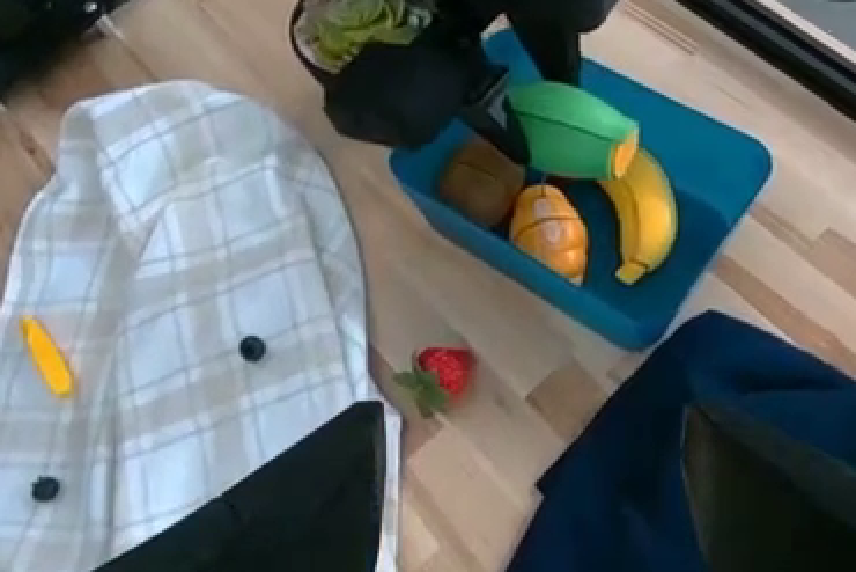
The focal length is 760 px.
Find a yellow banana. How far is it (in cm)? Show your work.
Location: (644, 211)
Edges: (616, 221), (677, 210)
Apparent size = √((677 − 616)² + (221 − 210)²) = 62 px
True size ≈ 3.5 cm
Depth = focal length × true size / apparent size = 760 × 3.5 / 62 = 42.9 cm
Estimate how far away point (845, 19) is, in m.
1.530
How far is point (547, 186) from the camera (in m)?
0.458
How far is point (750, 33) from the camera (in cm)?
50.0
